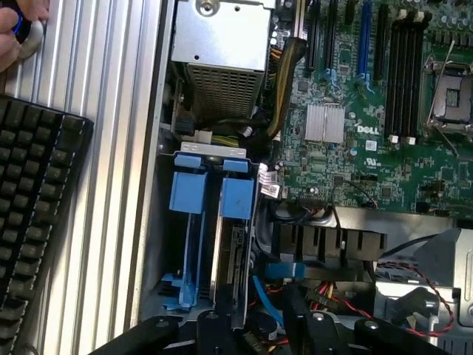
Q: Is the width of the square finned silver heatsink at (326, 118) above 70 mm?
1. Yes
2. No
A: 2.
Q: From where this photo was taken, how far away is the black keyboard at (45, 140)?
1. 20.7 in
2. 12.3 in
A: 2.
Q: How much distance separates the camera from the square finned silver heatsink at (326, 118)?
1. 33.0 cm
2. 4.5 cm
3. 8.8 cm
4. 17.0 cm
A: 1.
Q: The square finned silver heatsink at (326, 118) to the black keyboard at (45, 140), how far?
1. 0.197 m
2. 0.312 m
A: 2.
